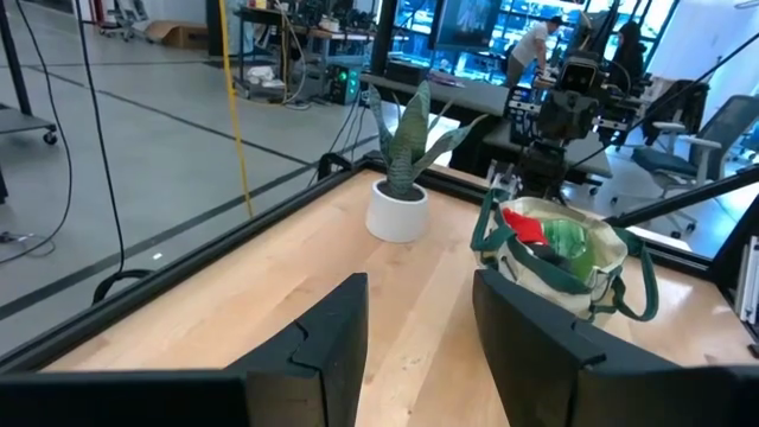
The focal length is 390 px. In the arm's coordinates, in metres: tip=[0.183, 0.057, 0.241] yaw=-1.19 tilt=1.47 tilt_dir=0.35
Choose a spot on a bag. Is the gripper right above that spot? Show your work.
Bag: at (591, 295)
Going straight down, the gripper lands: below the image
Error right in the image ≈ 0.221 m
Error up in the image ≈ 0.209 m
Image right, in the arm's axes = (cos(yaw), sin(yaw)) = (cos(-1.19), sin(-1.19)) = (0.372, -0.928)
Image up, in the arm's axes = (-sin(yaw), cos(yaw)) = (0.928, 0.372)
Move = error right * image right + error up * image up = 0.221 * (0.372, -0.928) + 0.209 * (0.928, 0.372) = (0.276, -0.127) m
New position = tip + move = (0.183, 0.057) + (0.276, -0.127) = (0.459, -0.070) m
Length of the move = sqrt(0.276^2 + (-0.127)^2) = 0.304 m
Lined up (within 0.02 m)? 0.304 >= 0.02, so no
